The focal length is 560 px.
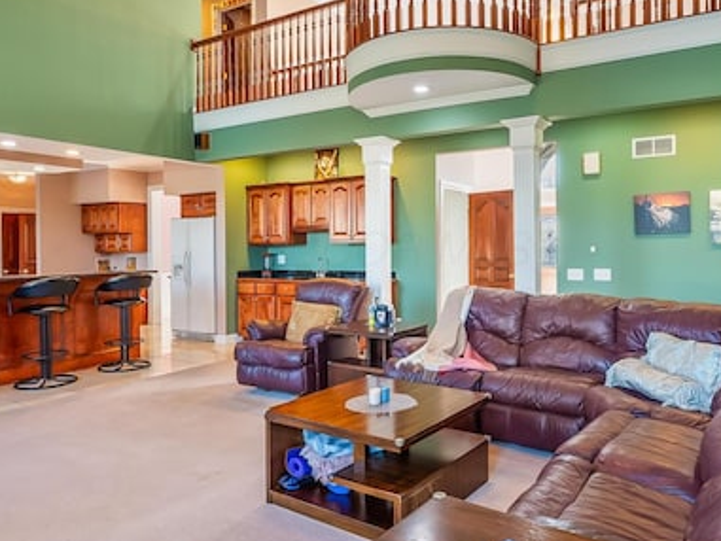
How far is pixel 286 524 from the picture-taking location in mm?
2716

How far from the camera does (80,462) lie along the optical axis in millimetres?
3596

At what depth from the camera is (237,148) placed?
7040mm

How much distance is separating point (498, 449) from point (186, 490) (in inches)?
73.3

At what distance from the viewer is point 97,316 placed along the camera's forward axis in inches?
257

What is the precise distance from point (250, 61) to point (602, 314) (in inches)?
208

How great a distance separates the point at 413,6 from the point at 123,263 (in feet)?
22.3

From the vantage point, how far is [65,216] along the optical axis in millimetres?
9158

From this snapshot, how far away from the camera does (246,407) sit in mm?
4690

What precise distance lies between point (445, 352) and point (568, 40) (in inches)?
113

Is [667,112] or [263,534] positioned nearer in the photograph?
[263,534]

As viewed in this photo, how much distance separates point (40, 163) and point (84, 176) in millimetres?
1568

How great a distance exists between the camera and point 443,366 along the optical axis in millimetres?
3917

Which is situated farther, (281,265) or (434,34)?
(281,265)

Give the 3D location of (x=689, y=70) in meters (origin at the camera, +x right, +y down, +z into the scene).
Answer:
(2.56, -1.55, 4.07)

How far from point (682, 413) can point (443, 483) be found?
4.39 ft

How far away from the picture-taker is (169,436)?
4.03 m

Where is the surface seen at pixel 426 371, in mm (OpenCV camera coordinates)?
(479, 705, 3937)

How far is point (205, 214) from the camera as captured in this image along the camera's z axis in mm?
8076

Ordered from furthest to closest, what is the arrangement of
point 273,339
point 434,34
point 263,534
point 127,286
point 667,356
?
point 127,286, point 273,339, point 434,34, point 667,356, point 263,534

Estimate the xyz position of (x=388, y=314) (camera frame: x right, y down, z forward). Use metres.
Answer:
(0.26, 0.37, 4.70)

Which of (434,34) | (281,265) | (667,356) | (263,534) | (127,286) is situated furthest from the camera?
(281,265)

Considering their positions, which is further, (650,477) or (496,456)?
(496,456)
